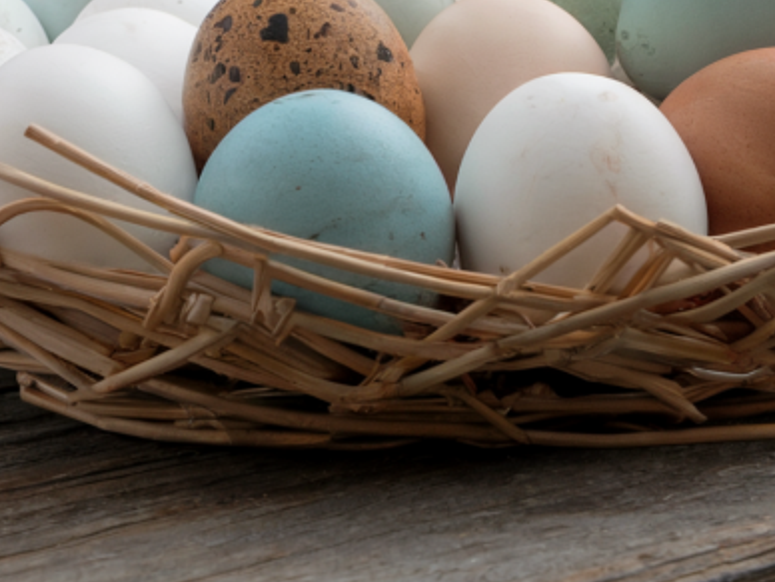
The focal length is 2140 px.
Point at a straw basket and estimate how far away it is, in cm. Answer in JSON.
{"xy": [480, 333], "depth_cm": 39.3}
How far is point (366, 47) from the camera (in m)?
0.457
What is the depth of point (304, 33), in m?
0.453
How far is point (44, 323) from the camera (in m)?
0.413
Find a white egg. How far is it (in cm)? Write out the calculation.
Position in the image: (568, 175)
Edges: (458, 211), (680, 141)
Apparent size = √((680 - 458)² + (211 - 141)²) = 233 px
True size ≈ 4.6 cm
Distance from the camera = focal length · true size / apparent size = 2140 · 4.6 / 233 = 42.2 cm
